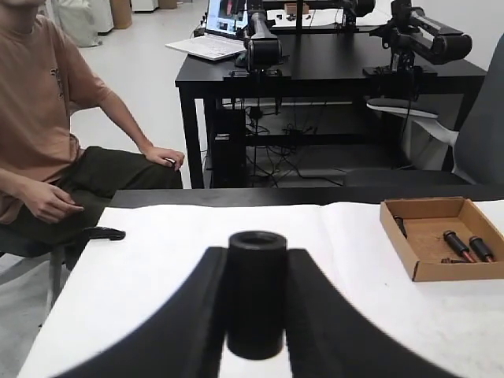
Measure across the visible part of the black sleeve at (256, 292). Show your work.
Real size ≈ 3.6 cm
Edge pixels: (256, 231), (256, 360)
Size in the image = 360 − 231 = 129 px
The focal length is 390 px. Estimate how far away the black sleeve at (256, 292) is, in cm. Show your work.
Depth = focal length × real size / size in the image = 390 × 3.6 / 129 = 10.9 cm
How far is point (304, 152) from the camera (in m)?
2.419
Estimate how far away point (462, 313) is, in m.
0.533
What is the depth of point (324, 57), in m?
1.681
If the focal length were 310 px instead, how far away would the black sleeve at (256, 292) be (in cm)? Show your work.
Depth = focal length × real size / size in the image = 310 × 3.6 / 129 = 8.7 cm
